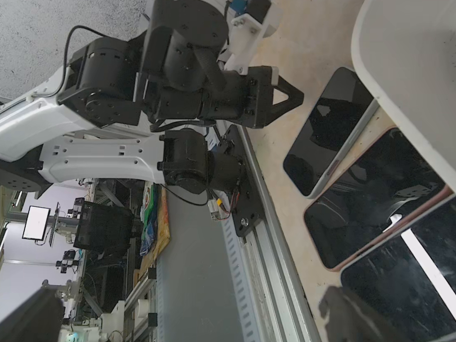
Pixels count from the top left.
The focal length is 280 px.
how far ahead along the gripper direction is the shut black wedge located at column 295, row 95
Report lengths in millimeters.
Approximately 270 millimeters
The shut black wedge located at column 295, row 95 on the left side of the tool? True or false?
False
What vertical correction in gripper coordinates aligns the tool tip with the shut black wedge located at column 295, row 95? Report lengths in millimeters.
Down 31 millimeters
